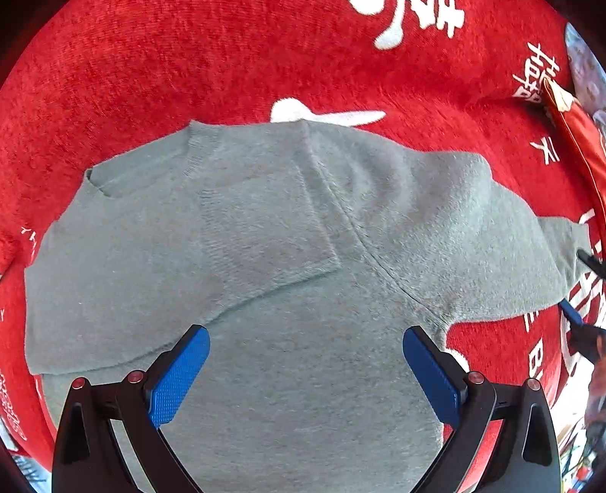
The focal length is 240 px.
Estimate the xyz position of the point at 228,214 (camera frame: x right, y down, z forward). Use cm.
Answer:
(-5.0, -2.2, 15.1)

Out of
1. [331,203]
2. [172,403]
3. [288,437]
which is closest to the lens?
[172,403]

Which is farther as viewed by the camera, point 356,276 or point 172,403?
point 356,276

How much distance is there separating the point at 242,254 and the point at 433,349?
0.381ft

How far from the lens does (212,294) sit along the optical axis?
0.131m

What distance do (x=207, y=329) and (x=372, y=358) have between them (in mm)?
99

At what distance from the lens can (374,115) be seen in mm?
205

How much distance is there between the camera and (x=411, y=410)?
0.371 feet

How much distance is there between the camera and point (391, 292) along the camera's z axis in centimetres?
13.9

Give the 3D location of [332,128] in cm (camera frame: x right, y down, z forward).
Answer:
(2.4, -10.1, 18.3)

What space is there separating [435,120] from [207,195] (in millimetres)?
250

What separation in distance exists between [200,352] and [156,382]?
0.035 m

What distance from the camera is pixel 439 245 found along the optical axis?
152 millimetres

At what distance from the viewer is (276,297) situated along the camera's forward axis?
0.134m

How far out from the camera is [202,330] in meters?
0.099

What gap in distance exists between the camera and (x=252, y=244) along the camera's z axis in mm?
144

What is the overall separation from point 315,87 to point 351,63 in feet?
0.147

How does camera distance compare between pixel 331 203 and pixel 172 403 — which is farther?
pixel 331 203

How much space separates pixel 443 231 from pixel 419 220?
22mm

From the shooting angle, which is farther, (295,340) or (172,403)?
(295,340)

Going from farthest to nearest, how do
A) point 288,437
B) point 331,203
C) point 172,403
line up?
point 331,203, point 288,437, point 172,403

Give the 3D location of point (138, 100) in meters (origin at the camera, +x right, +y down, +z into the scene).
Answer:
(-0.139, -0.126, 0.135)

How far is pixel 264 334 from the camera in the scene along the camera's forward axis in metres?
0.126
